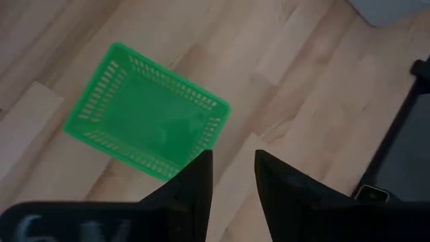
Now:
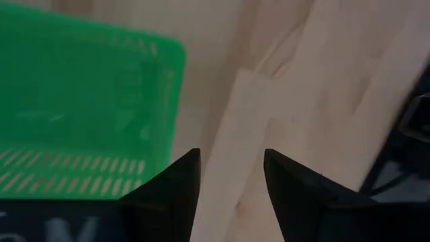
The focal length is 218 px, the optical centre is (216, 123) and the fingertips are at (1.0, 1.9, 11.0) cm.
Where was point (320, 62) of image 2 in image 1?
[299, 145]
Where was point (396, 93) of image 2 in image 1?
[351, 178]
